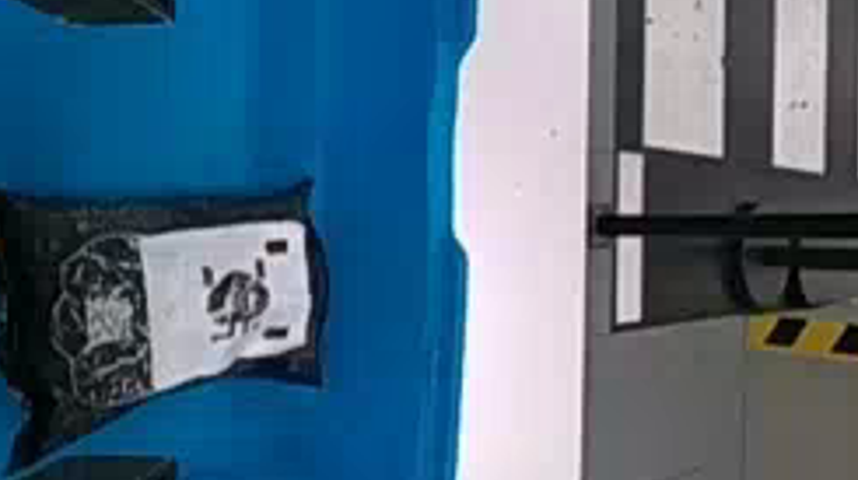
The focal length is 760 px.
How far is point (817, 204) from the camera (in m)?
2.59
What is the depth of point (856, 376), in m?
2.01
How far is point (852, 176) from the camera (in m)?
2.81
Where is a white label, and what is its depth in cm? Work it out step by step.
Pixel: (225, 282)
Edges: (219, 227), (234, 363)
Apparent size = √((234 - 219)² + (363 - 227)²) = 137 px
True size ≈ 5.0 cm
Depth = focal length × true size / apparent size = 760 × 5.0 / 137 = 27.7 cm
